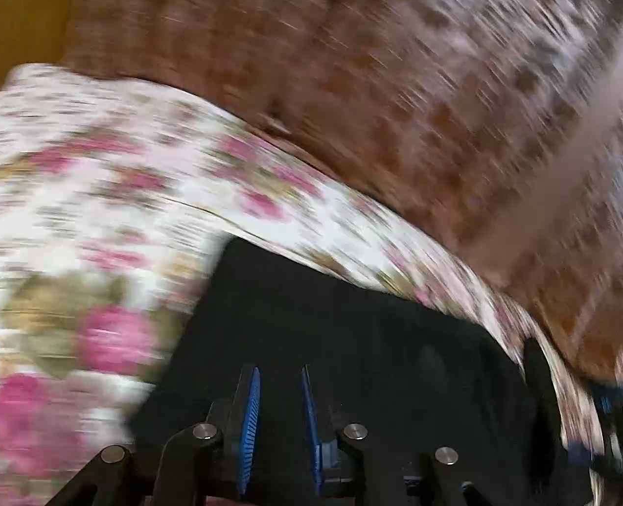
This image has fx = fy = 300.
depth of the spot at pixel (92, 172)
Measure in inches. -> 10.3 in
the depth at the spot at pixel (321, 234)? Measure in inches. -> 14.8 in
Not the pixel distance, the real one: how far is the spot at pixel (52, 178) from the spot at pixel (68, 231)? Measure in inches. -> 3.6 in
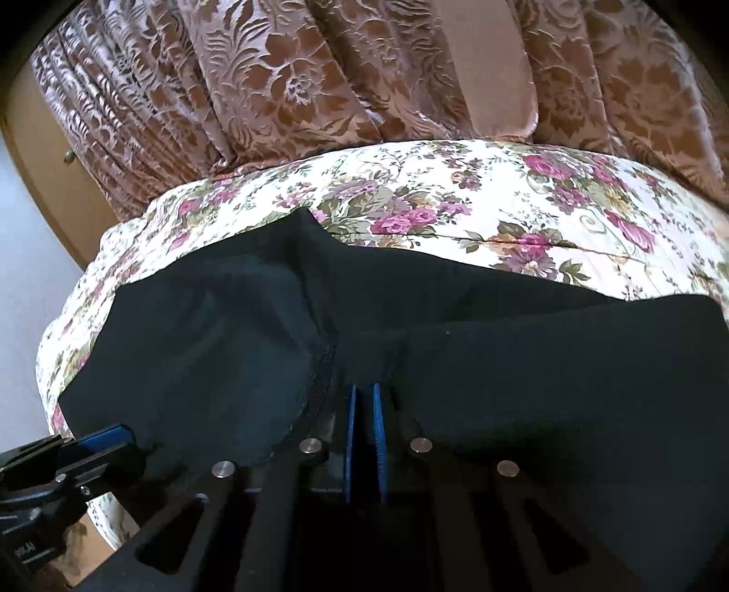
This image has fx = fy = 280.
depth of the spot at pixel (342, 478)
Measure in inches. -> 2.6 in
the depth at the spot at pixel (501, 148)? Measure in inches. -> 11.5 in
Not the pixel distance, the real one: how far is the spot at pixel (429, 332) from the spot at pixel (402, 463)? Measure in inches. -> 2.7 in
